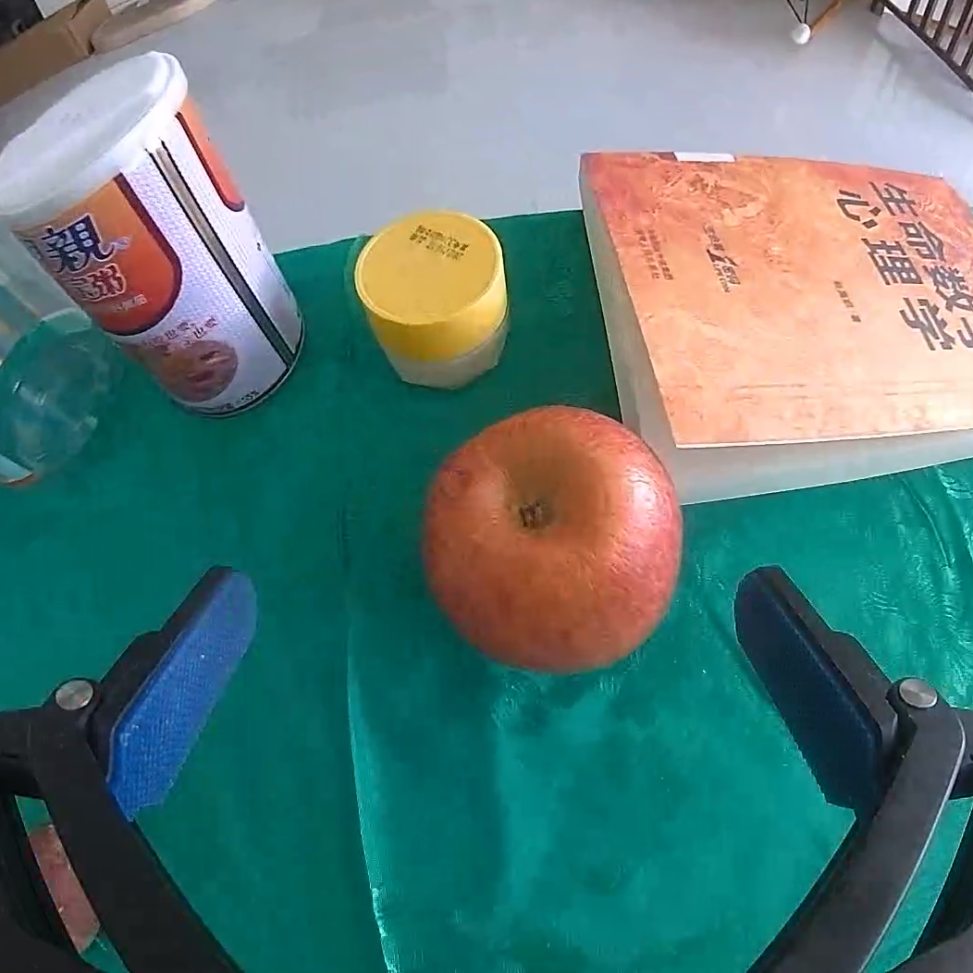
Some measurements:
Tell me if the red apple near column 553, row 528 would slide into a 5 inches opening without touching the sides. (yes/no)
Yes
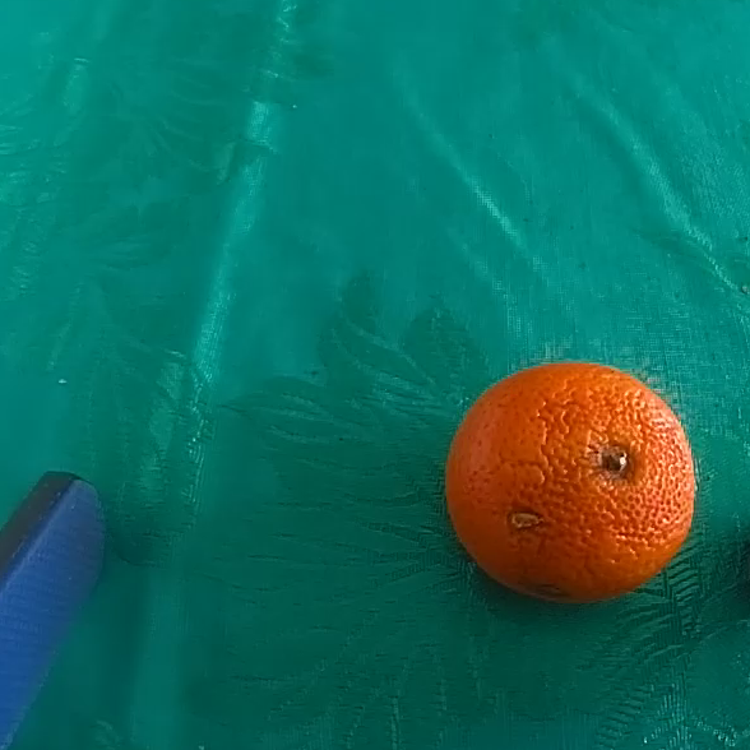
Tell me if the orange would slide into a 0.6 inches opening without touching the sides. (yes/no)
No
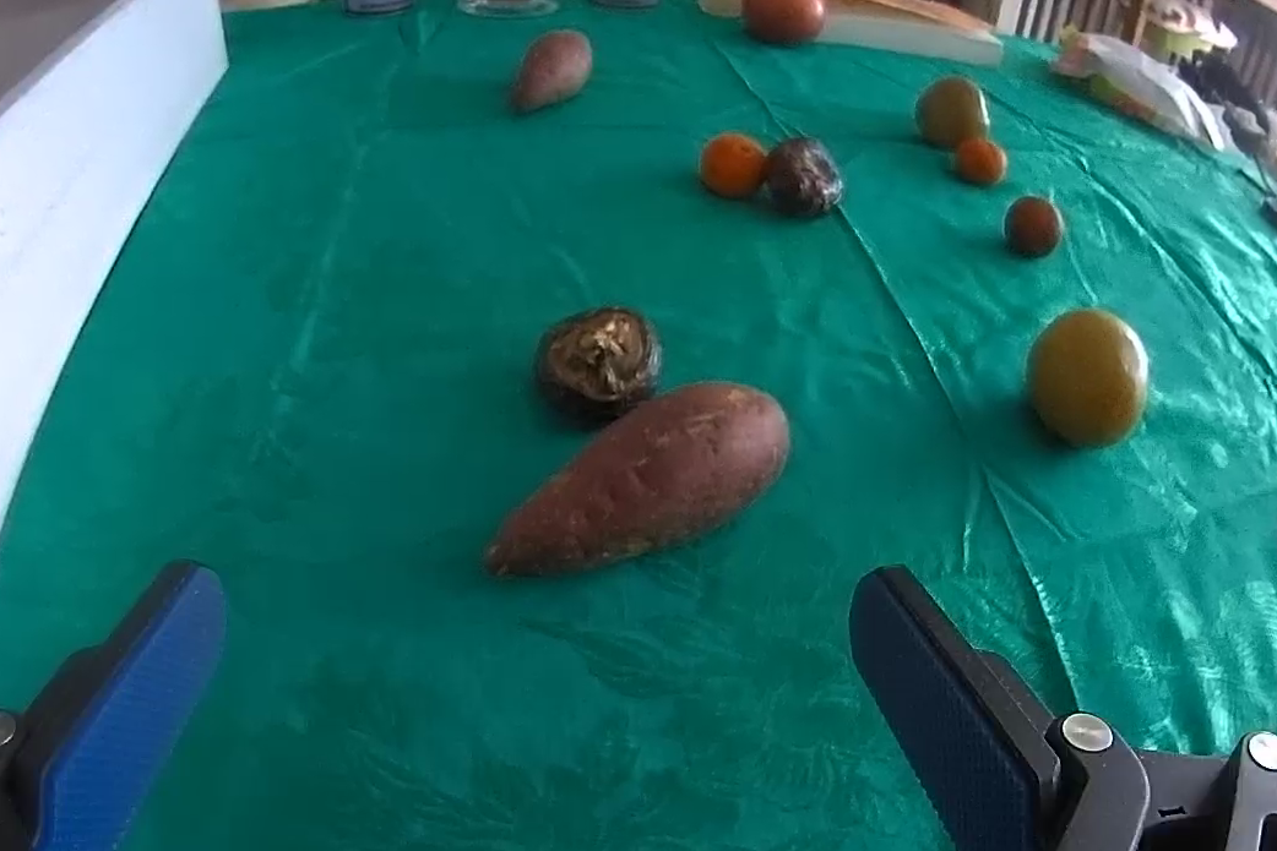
Tell me if the sweet potato near column 668, row 473 would slide into a 0.6 inches opening without touching the sides. (yes/no)
No
